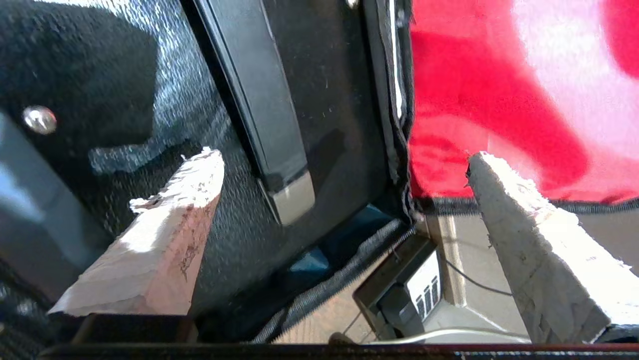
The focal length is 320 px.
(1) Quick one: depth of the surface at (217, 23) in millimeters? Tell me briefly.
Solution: 117 mm, roughly.
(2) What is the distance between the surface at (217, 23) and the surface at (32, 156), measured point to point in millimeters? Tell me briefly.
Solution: Straight line: 82 mm.
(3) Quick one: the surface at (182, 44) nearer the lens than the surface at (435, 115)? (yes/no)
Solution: yes
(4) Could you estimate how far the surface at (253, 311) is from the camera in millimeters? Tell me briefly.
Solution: Roughly 189 mm.
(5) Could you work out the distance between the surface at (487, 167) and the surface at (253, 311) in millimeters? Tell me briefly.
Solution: 152 mm
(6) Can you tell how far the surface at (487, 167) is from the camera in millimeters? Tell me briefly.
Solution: Maybe 103 mm.
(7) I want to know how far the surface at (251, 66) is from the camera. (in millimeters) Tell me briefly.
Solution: It's roughly 130 mm from the lens.
